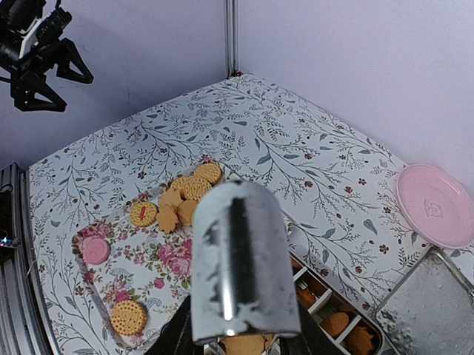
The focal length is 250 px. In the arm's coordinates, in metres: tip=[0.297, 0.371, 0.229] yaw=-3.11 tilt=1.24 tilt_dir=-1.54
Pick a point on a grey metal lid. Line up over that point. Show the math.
Grey metal lid: at (429, 303)
Where the gripper would land: (241, 304)
Gap right in the picture ~ 0.273 m
Gap up in the picture ~ 0.022 m
Picture right, in the arm's axes = (cos(yaw), sin(yaw)) = (cos(-3.11), sin(-3.11)) = (-1.000, -0.032)
Picture up, in the arm's axes = (-sin(yaw), cos(yaw)) = (0.032, -1.000)
Move = gap right * picture right + gap up * picture up = 0.273 * (-1.000, -0.032) + 0.022 * (0.032, -1.000) = (-0.272, -0.031) m
Target = tip + move = (0.297, 0.371) + (-0.272, -0.031) = (0.025, 0.340) m
Distance to move = sqrt((-0.272)**2 + (-0.031)**2) = 0.274 m
Lined up to begin with (within 0.02 m)? 0.274 >= 0.02, so no
